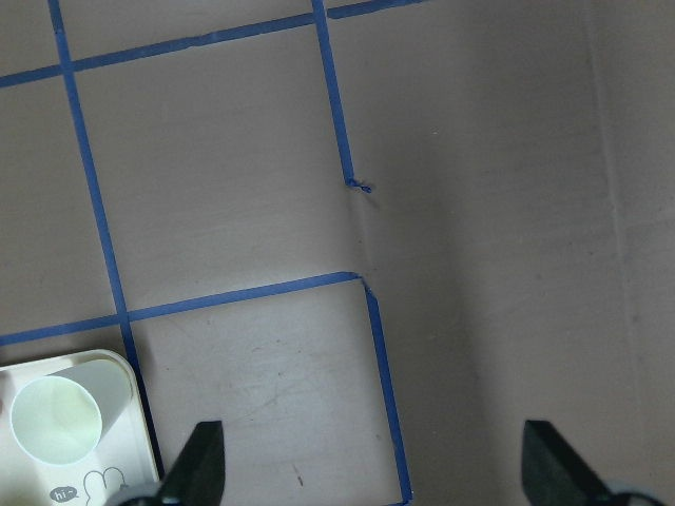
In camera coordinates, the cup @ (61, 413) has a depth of 44.2 cm.
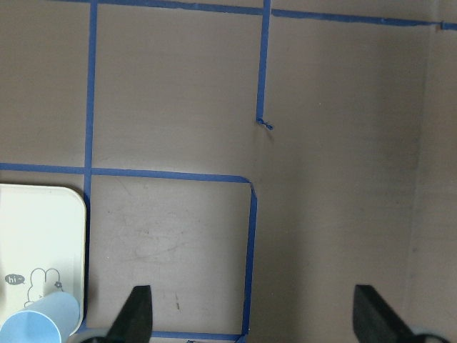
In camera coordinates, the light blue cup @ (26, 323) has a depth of 43.5 cm.
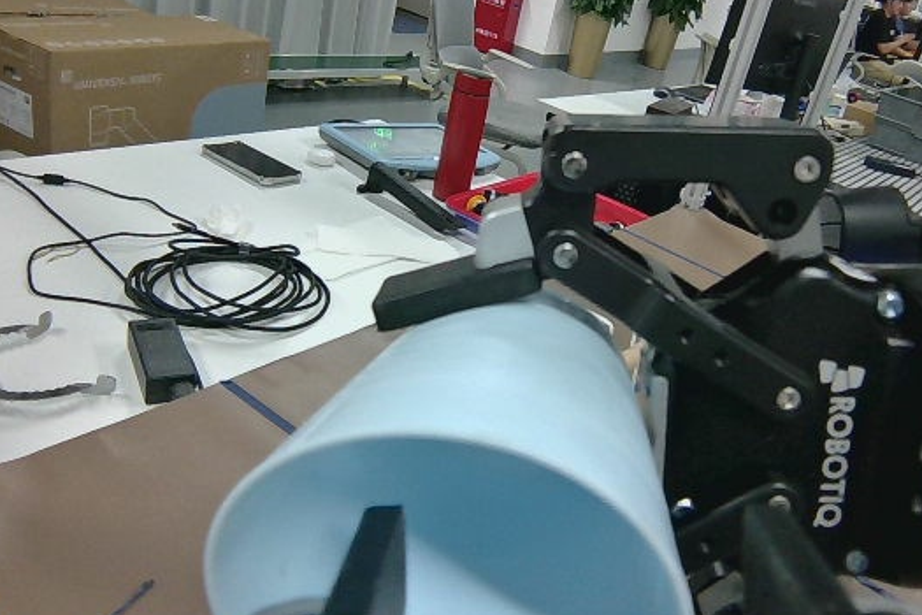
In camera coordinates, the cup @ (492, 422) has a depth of 12.4 cm.
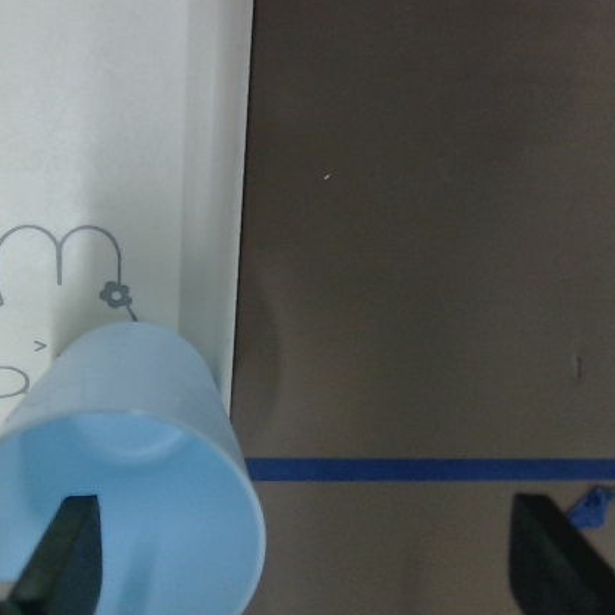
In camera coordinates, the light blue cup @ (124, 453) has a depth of 23.3 cm.
